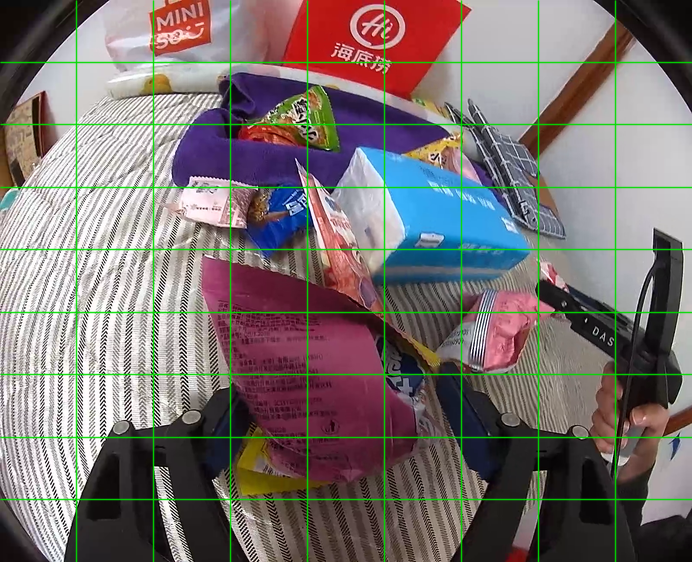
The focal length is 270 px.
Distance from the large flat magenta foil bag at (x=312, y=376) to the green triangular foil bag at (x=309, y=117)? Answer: It's about 22.2 cm.
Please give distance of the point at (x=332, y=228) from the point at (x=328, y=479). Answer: About 12.4 cm.
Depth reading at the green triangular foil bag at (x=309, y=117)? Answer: 20.0 cm from the camera.
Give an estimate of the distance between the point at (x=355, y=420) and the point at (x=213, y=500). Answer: About 5.3 cm apart.
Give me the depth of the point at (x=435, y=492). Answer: Approximately 11.9 cm.
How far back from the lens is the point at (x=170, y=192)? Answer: It's about 15.2 cm away.
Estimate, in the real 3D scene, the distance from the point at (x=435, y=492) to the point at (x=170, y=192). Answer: The distance is about 26.6 cm.
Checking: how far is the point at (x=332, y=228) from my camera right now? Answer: 14.7 cm from the camera.
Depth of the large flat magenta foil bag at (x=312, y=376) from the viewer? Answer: Somewhere near 8.1 cm.
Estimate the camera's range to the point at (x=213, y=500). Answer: 4.1 cm.
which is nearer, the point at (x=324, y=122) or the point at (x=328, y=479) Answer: That would be the point at (x=328, y=479).
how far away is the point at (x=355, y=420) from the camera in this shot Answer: About 8.3 cm from the camera.
